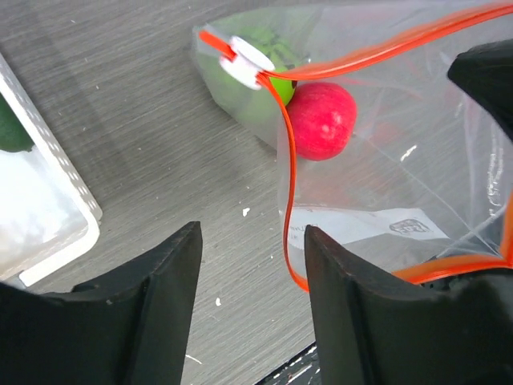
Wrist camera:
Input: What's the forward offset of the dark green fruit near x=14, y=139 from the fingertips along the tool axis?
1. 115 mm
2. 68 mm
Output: 1. 115 mm
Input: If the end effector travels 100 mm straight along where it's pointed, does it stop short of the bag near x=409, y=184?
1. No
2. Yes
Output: 2. Yes
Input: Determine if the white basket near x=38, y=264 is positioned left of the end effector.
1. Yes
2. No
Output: 1. Yes
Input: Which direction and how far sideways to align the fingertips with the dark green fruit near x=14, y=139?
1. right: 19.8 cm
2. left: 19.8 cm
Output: 2. left: 19.8 cm
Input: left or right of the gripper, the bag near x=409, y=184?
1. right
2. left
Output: 1. right
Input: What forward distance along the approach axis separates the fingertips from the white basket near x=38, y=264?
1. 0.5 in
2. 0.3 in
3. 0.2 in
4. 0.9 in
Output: 4. 0.9 in
